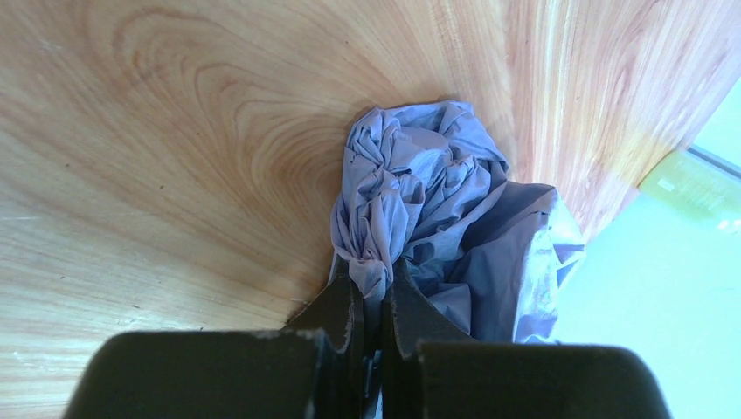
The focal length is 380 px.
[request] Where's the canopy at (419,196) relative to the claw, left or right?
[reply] right
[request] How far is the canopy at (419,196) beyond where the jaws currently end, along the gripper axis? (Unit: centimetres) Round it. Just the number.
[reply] 1
